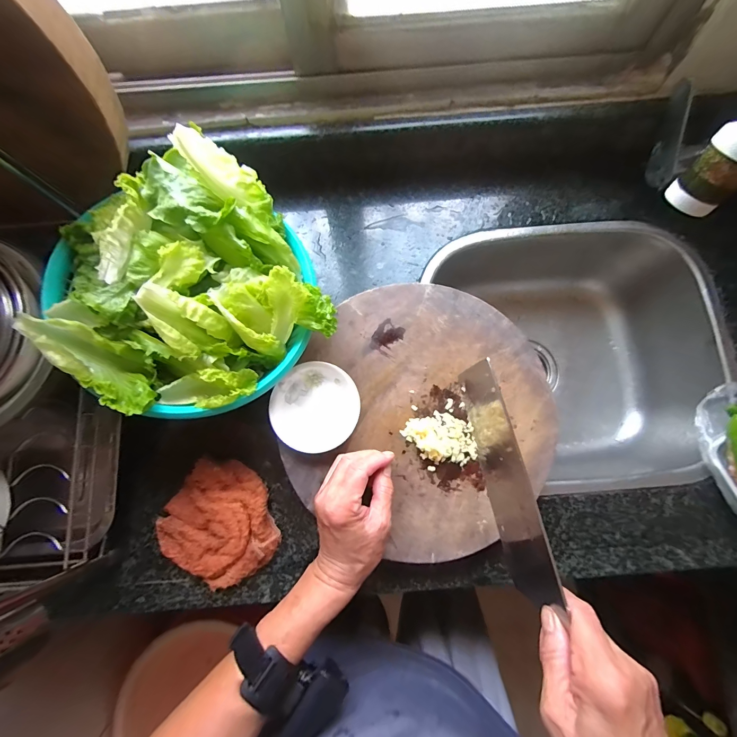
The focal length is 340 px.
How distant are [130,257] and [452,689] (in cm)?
55.6

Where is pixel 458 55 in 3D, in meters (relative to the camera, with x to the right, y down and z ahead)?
(0.107, -0.371, 0.403)

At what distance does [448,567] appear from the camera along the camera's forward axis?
392mm

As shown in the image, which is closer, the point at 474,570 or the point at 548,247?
the point at 474,570

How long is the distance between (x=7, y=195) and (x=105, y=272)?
155 millimetres

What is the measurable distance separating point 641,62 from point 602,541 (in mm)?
568

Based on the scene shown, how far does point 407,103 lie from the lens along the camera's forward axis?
41.9 cm

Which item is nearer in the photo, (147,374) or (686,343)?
(147,374)

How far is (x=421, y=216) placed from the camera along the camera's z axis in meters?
0.475

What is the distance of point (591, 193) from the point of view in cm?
48.6

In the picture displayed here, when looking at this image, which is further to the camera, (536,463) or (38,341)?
(536,463)

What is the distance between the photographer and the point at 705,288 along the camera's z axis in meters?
0.453

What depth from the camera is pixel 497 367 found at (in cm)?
39.9

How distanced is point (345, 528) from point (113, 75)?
59.2cm

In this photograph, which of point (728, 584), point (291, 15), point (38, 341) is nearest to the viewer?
point (38, 341)

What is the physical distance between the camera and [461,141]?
0.461 m

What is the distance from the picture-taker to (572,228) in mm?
472

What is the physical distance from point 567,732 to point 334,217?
544 millimetres

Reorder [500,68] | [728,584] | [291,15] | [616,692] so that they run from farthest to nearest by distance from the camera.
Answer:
[728,584]
[500,68]
[291,15]
[616,692]

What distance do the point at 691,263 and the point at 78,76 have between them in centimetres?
68.9

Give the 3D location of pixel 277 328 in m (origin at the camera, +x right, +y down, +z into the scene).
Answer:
(-0.091, -0.040, 0.339)

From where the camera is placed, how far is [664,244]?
1.508 ft

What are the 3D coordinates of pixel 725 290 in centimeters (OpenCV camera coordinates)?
(46.7, -10.2, 44.5)
